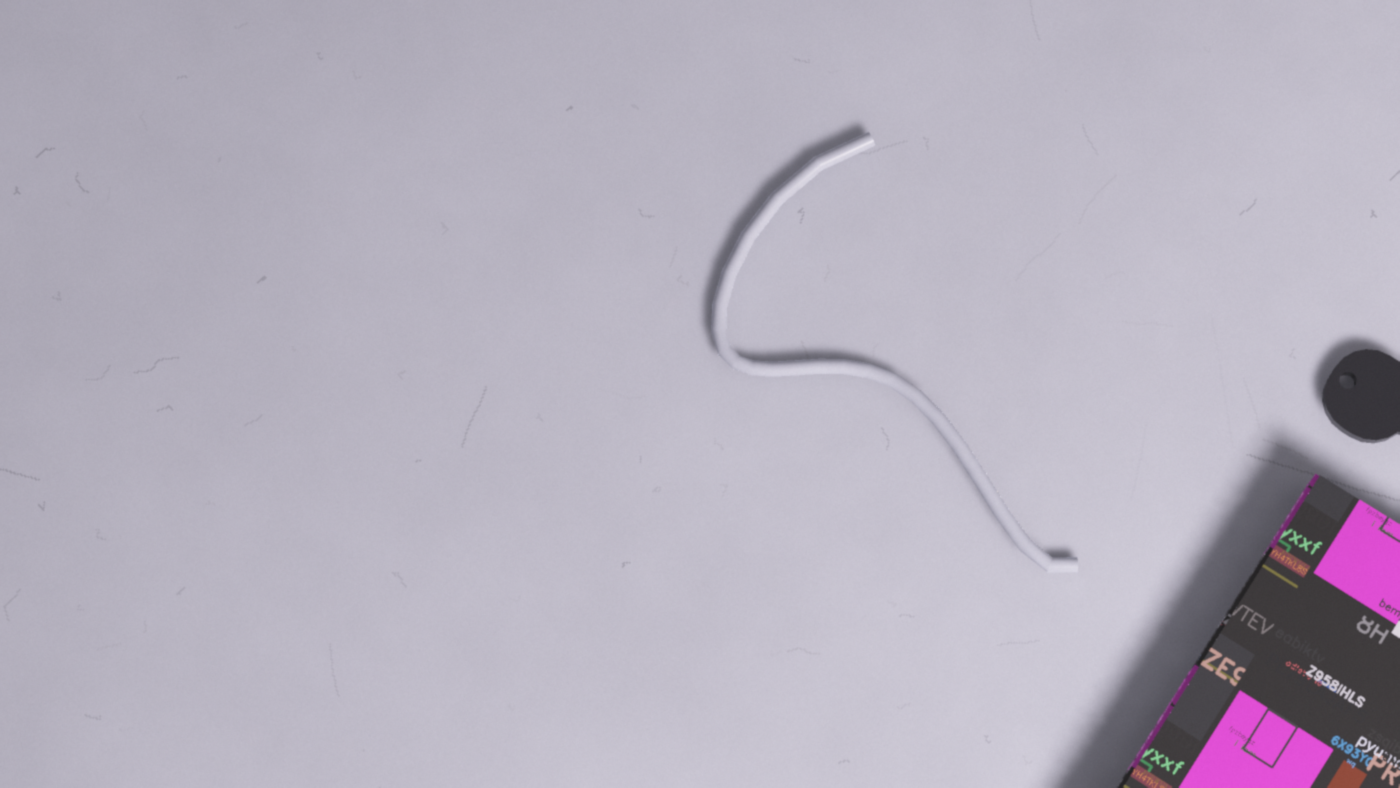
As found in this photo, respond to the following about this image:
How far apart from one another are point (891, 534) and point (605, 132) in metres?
0.118

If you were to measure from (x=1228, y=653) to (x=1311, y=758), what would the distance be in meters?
0.030

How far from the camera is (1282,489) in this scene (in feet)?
2.785

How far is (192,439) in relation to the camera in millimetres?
856

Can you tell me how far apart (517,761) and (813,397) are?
109 millimetres

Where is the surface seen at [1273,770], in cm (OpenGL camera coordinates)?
(12.8, -8.4, -82.1)

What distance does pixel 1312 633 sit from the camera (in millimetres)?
827

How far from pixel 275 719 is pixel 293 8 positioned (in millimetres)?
171

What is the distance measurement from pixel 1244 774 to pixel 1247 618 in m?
0.035

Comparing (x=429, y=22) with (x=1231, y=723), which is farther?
(x=429, y=22)

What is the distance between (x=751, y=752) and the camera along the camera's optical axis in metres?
0.838

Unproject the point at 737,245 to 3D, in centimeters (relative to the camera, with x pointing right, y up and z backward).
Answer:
(0.9, 3.5, -86.0)

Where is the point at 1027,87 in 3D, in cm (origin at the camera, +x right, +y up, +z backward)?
(7.8, 7.3, -87.0)

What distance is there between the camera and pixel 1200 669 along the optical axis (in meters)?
0.826

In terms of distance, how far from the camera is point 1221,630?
829 millimetres

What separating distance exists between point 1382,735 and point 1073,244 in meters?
0.135

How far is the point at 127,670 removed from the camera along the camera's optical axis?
845 millimetres

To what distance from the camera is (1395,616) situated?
82.8 cm

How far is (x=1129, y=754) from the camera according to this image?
83.7cm
